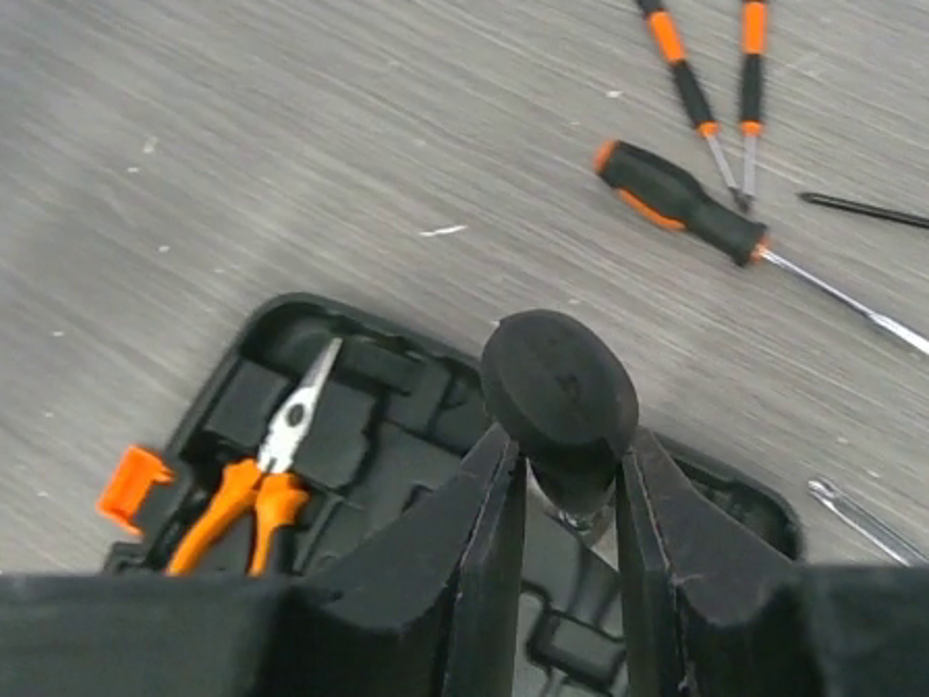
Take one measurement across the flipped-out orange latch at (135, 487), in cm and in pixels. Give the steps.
True span ≈ 3.8 cm
Edge pixels: (116, 522), (155, 454)
Span in the image = √((155 - 116)² + (522 - 454)²) = 78 px
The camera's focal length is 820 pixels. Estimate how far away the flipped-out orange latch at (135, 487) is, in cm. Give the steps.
Distance = focal length · true span / span in the image = 820 · 3.8 / 78 = 39.9 cm
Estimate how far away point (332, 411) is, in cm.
39.6
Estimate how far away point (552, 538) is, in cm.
38.4
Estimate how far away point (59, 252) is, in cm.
45.9
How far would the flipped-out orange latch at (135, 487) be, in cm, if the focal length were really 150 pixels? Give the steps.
Distance = focal length · true span / span in the image = 150 · 3.8 / 78 = 7.3 cm
